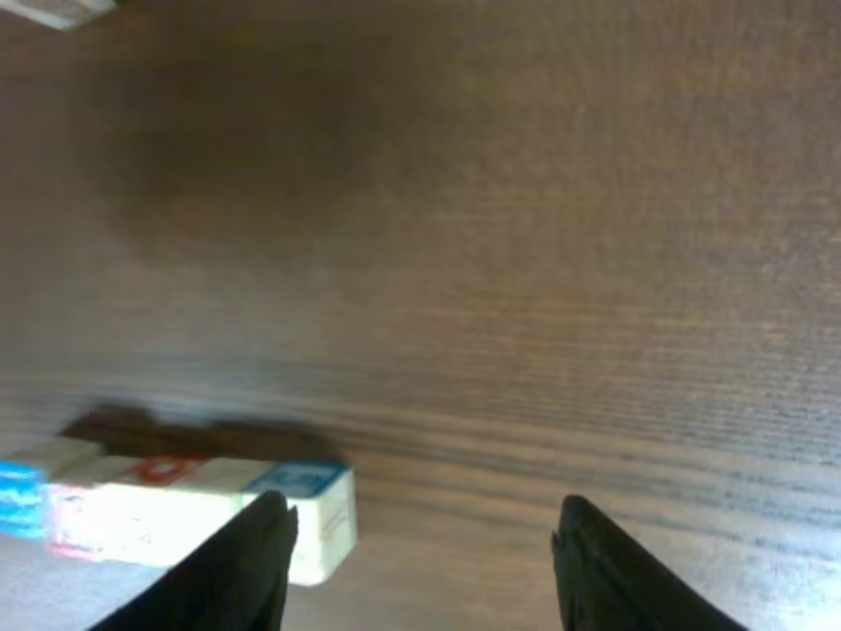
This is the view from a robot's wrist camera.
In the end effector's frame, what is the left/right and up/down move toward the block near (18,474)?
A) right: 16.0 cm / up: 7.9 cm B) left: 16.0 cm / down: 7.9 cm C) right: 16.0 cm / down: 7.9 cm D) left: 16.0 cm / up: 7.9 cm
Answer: B
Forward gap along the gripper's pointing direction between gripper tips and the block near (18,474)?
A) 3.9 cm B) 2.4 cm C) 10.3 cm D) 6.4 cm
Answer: C
